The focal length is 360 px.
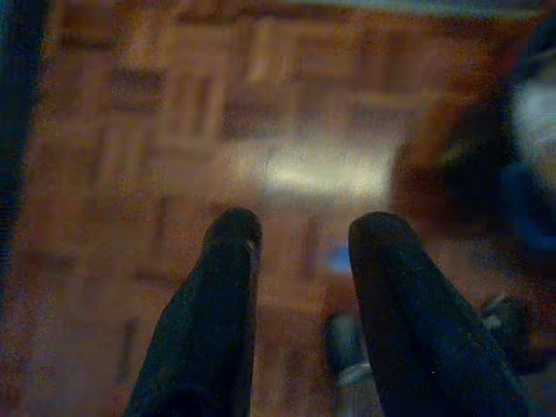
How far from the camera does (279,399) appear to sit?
0.624 metres

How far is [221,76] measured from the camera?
26.22 inches

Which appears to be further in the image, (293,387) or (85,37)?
(85,37)

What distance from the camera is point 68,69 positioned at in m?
0.703

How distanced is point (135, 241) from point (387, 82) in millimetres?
556

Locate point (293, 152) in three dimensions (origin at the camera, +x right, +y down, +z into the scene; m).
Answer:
(0.022, -0.101, 0.652)

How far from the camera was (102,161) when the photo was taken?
2.181 ft

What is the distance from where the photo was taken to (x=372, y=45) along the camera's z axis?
2.193 feet

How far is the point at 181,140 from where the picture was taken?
65.8 centimetres

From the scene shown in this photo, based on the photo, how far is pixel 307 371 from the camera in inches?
24.41

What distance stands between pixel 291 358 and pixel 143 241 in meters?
0.340

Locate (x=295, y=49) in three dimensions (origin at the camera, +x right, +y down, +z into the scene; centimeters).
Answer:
(2.8, -30.0, 66.7)

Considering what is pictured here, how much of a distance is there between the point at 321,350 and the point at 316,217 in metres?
0.236

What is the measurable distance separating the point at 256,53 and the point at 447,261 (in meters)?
0.520

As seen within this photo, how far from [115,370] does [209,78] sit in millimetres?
563

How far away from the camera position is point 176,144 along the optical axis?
65.7cm

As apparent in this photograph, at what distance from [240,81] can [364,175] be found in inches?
11.49

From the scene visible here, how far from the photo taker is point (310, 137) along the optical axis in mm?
654

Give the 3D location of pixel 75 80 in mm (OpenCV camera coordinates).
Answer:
(-411, -253, 698)
